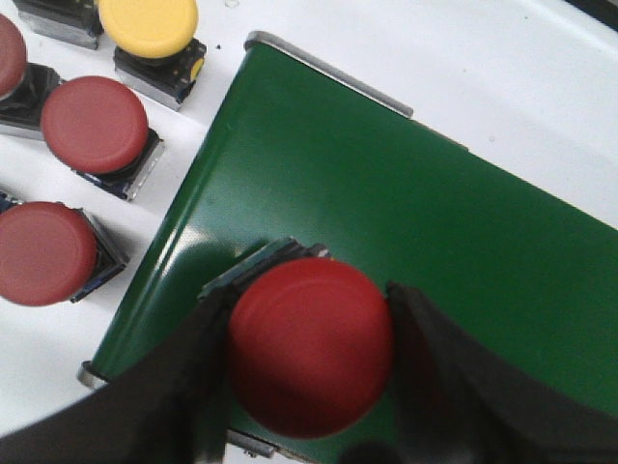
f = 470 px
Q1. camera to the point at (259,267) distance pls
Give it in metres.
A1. roughly 0.152 metres

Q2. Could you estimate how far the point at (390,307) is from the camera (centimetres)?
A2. roughly 11.6 centimetres

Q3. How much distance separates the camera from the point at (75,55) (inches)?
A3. roughly 9.8 inches

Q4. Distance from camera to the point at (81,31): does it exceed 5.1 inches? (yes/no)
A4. yes

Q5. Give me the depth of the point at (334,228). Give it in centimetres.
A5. roughly 21.2 centimetres

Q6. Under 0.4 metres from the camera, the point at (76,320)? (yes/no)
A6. yes

